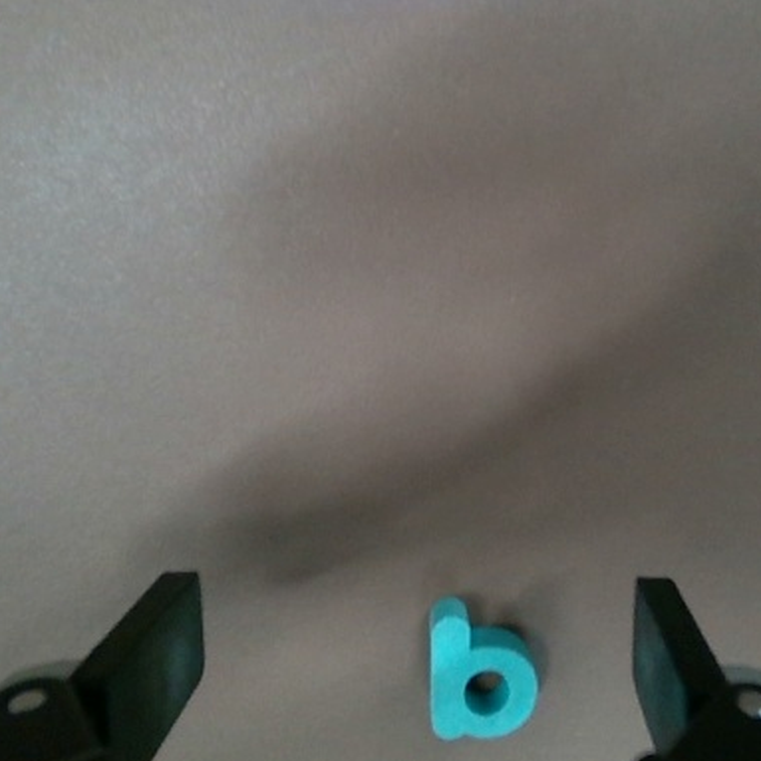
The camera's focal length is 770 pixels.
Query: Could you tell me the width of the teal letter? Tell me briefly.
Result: The true width of the teal letter is 0.023 meters.
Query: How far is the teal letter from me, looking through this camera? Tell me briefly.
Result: The teal letter is at a depth of 0.170 meters.
